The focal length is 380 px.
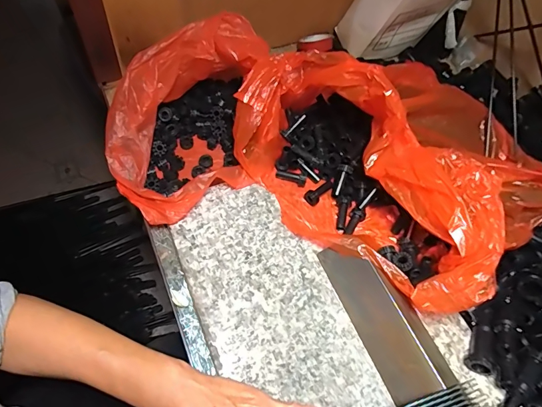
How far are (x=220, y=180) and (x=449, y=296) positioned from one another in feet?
0.880

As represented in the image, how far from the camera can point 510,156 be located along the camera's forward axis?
18.52 inches

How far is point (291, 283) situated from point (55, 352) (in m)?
0.240

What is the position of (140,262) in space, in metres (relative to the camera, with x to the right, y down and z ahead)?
(-0.407, 0.183, 1.137)

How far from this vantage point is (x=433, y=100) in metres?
0.481

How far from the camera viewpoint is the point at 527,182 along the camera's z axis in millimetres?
426

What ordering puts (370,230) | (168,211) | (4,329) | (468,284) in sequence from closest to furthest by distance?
1. (4,329)
2. (468,284)
3. (168,211)
4. (370,230)

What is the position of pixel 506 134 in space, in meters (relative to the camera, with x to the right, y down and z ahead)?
(0.269, -0.081, 0.476)

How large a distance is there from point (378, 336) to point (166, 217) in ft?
0.831

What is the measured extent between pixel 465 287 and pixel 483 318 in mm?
79

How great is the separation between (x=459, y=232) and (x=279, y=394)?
0.222 meters

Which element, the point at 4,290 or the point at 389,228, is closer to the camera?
the point at 4,290

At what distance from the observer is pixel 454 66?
0.655 m

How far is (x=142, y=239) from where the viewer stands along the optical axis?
115.9cm

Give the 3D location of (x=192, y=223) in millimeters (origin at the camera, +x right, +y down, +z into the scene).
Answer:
(-94, 23, 436)

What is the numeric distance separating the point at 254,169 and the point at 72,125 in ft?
4.722

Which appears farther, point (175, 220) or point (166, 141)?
point (166, 141)

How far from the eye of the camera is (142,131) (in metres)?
0.456

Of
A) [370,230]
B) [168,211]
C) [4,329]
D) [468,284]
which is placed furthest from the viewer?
[370,230]

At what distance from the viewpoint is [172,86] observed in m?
0.457

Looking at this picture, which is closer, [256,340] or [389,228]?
[256,340]

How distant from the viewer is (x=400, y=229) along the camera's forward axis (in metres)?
0.466

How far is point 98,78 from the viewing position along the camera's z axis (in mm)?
512
